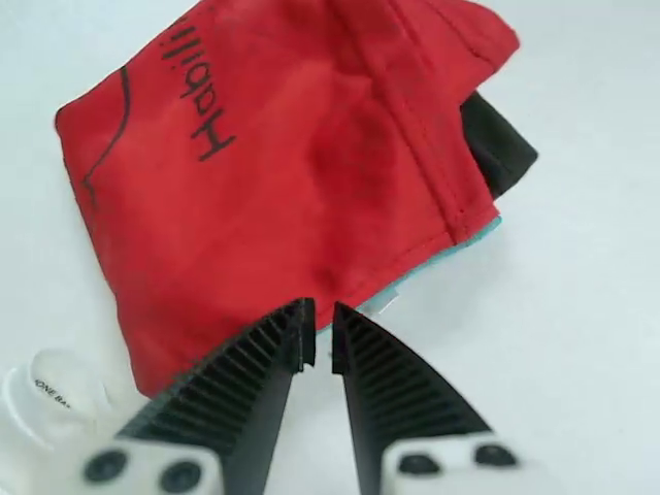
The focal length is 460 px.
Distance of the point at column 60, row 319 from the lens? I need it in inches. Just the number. 9.4
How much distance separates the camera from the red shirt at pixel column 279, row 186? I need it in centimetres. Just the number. 17.1
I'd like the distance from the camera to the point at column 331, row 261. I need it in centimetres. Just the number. 16.5
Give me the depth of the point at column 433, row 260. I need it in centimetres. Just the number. 21.4
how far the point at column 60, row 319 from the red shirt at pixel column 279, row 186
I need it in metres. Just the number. 0.151
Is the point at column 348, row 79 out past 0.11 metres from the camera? yes
